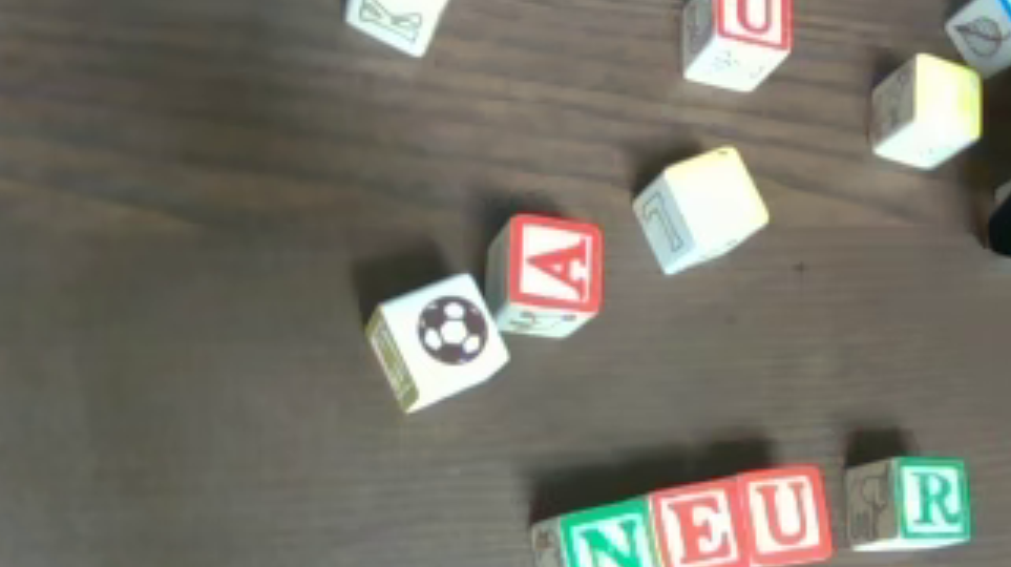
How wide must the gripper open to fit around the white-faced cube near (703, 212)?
4.0 cm
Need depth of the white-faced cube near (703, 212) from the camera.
34.0 cm
